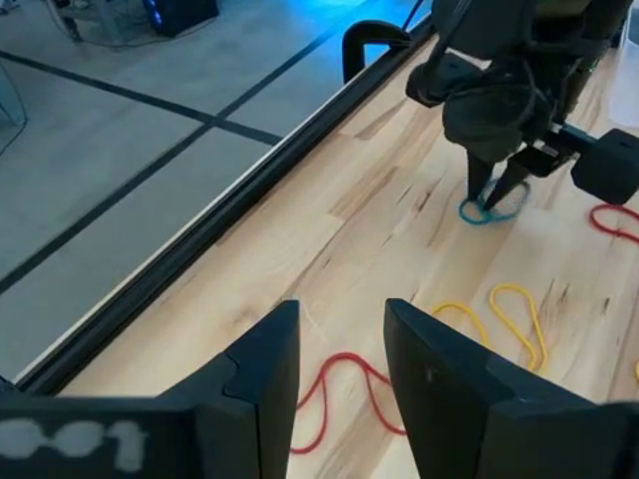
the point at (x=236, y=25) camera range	3022mm.
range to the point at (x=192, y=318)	351mm.
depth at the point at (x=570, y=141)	316mm.
